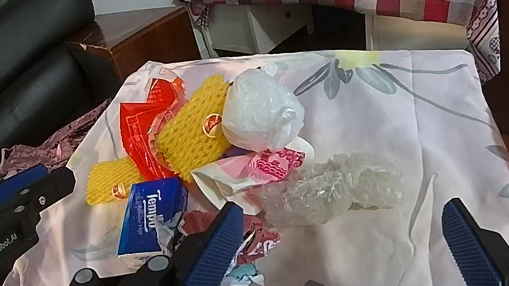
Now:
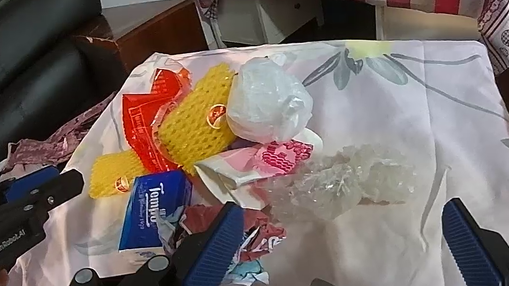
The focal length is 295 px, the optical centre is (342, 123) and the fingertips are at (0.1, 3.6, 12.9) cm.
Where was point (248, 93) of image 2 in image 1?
[243, 103]
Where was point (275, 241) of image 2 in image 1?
[269, 245]
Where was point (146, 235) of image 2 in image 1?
[144, 241]
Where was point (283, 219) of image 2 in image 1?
[277, 224]
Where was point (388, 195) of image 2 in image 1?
[377, 200]
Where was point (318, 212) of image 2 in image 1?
[310, 217]
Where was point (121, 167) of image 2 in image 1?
[118, 175]
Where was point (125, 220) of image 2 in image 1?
[123, 226]
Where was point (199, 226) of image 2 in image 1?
[198, 230]
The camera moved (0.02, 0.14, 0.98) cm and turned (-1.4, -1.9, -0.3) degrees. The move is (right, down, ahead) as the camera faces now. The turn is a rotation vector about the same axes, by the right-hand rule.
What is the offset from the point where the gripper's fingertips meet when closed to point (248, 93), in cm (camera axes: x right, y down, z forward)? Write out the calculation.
In image 1: (243, 103)
Lens distortion: small
Without the rotation = (243, 103) rotated by (1.4, 1.9, 0.3) degrees = (254, 96)
Disparity in x = 254 - 248 = 6 px, too small to triangulate
Depth ≈ 19.1 cm
Right of the camera ≈ -6.4 cm
Down from the camera ≈ -2.1 cm
Offset = (right, down, depth) - fingertips = (-6.4, -2.1, 19.1) - (0.1, 3.6, 12.9) = (-6.5, -5.7, 6.2) cm
Between the fingers? no
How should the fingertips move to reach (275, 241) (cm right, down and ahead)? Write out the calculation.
In image 1: (269, 245)
Lens distortion: too large to triangulate
Depth ≈ 16.6 cm
Right of the camera ≈ -4.1 cm
Down from the camera ≈ 7.2 cm
Offset = (right, down, depth) - fingertips = (-4.1, 7.2, 16.6) - (0.1, 3.6, 12.9) = (-4.2, 3.6, 3.7) cm
Between the fingers? no
